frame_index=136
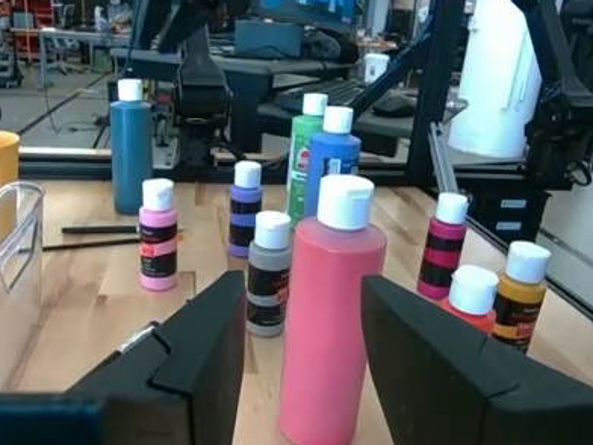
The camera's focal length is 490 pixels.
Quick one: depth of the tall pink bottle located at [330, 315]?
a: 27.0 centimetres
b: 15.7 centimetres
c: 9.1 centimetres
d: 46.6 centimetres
a
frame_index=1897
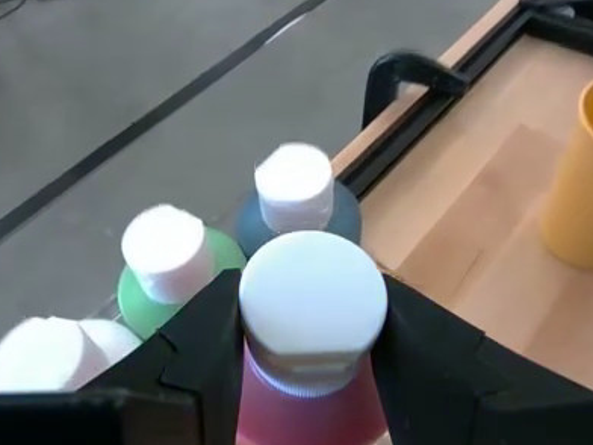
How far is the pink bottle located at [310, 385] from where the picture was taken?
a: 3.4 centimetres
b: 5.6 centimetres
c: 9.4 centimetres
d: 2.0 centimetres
c
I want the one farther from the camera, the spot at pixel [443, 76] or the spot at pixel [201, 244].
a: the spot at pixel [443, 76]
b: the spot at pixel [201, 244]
a
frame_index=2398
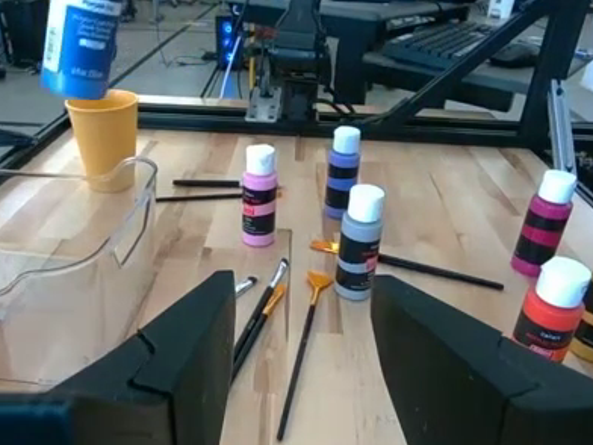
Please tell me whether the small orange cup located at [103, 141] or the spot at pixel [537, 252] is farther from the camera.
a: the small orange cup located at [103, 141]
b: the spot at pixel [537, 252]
a
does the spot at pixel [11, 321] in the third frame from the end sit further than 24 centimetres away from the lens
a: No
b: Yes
b
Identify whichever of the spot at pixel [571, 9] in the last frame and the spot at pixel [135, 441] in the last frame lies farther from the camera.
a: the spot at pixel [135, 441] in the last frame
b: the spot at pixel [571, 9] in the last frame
b
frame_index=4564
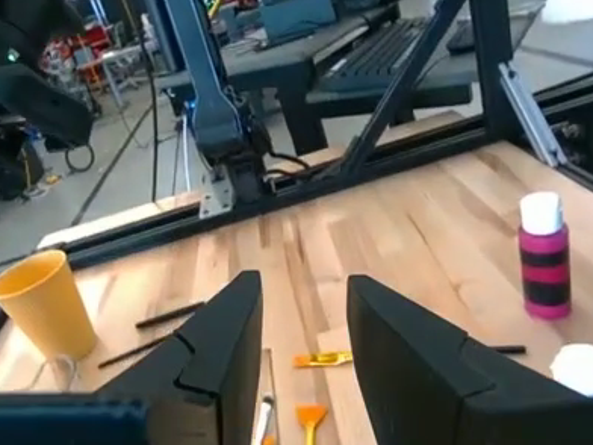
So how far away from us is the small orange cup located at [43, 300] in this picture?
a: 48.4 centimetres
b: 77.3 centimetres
a
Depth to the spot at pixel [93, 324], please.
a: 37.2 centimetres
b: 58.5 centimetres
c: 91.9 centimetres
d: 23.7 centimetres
b
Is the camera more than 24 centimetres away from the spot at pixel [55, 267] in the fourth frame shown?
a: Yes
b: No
a
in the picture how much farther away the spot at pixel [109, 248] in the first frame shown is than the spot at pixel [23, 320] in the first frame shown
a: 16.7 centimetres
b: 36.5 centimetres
a
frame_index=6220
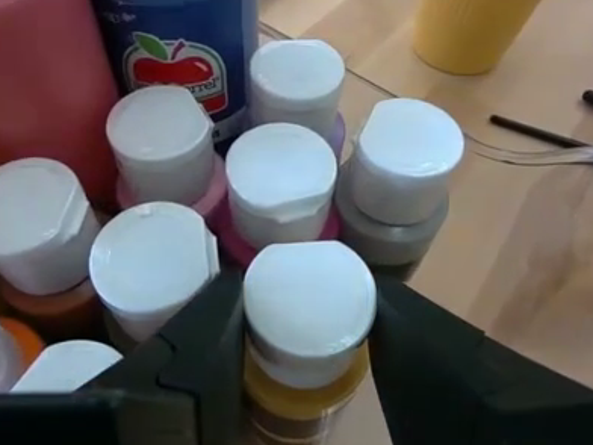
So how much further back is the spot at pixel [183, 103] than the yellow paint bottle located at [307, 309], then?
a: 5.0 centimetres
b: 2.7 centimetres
b
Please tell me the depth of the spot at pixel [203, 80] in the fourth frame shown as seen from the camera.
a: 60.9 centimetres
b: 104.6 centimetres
a
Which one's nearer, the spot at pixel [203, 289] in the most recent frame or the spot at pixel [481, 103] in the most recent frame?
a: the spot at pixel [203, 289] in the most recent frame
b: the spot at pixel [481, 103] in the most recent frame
a
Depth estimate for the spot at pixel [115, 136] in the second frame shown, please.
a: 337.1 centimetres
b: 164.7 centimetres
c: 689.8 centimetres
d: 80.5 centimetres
b
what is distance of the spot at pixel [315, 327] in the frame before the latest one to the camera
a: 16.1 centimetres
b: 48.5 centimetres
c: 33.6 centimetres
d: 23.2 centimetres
b
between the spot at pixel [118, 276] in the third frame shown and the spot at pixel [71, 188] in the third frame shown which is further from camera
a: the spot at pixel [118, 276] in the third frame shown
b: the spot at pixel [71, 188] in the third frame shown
b
